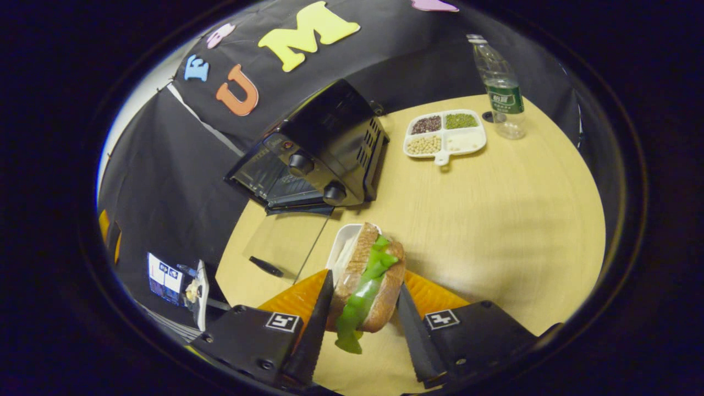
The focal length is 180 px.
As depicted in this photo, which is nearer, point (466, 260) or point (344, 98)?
point (466, 260)

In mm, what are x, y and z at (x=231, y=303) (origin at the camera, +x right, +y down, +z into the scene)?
(-408, 386, 382)

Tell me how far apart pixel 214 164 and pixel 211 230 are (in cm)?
51.4

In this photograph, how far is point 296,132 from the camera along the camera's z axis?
0.608 feet

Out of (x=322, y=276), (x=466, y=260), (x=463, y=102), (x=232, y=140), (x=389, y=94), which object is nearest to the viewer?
(x=322, y=276)

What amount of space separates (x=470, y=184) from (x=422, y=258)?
136 mm

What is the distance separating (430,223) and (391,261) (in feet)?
0.419

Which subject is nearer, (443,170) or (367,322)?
(367,322)

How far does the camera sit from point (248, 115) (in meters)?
0.724

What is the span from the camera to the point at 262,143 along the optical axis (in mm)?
196

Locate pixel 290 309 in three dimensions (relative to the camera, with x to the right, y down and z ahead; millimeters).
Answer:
(-36, 69, 78)

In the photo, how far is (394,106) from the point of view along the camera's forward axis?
50.4 cm

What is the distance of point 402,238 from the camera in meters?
0.231

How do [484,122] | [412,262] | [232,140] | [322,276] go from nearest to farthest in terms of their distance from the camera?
[322,276] < [412,262] < [484,122] < [232,140]

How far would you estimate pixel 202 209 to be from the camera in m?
0.881

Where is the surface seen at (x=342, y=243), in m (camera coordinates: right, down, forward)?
(-0.016, 0.068, 0.249)

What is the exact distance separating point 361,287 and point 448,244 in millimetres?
135

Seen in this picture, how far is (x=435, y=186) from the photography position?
0.249m

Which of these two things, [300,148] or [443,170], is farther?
[443,170]

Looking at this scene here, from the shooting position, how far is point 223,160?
918 millimetres

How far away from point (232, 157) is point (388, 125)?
1.075 meters

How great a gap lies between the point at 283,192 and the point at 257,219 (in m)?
0.260

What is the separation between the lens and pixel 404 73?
0.377 m
